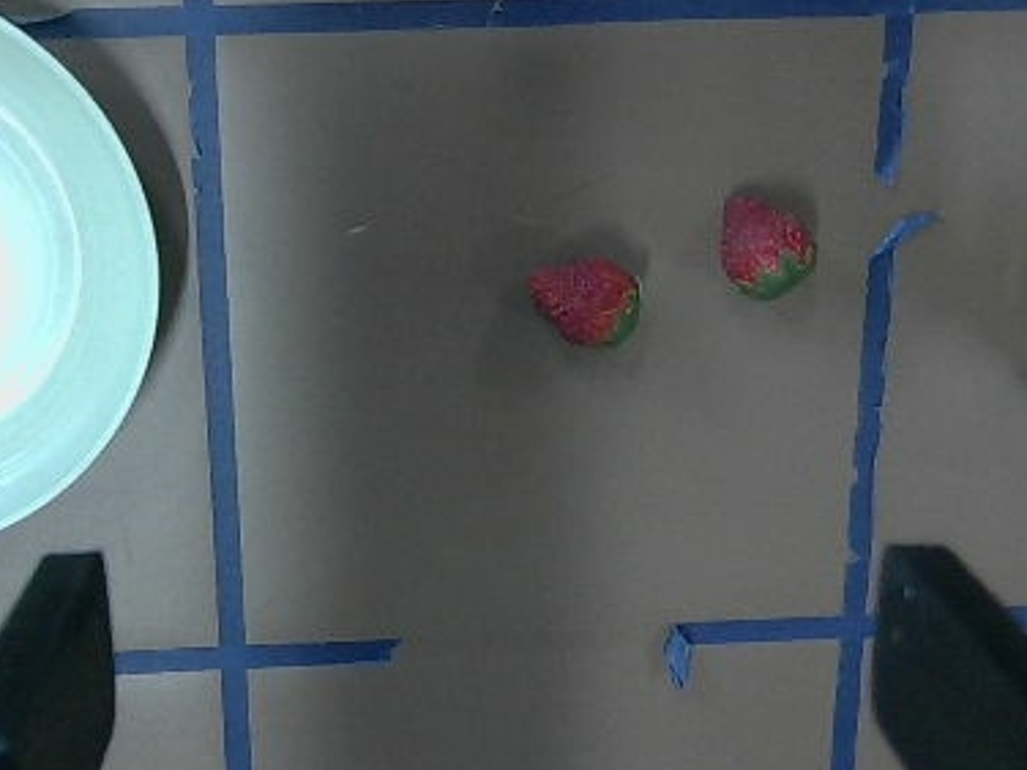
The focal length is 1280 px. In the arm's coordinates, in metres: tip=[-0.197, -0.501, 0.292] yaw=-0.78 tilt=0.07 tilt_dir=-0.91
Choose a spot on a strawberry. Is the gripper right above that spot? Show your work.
Strawberry: at (585, 296)
Going straight down, the gripper lands at: (392, 203)
Gap right in the image ≈ 0.063 m
Gap up in the image ≈ -0.029 m
Image right, in the arm's axes = (cos(yaw), sin(yaw)) = (cos(-0.78), sin(-0.78)) = (0.711, -0.703)
Image up, in the arm's axes = (-sin(yaw), cos(yaw)) = (0.703, 0.711)
Move = gap right × image right + gap up × image up = 0.063 × (0.711, -0.703) + (-0.029) × (0.703, 0.711) = (0.024, -0.065) m
Target = tip + move = (-0.197, -0.501) + (0.024, -0.065) = (-0.173, -0.566) m
Distance to move = √(0.024² + (-0.065)²) = 0.069 m
Lined up (within 0.02 m)? 0.069 ≥ 0.02, so no
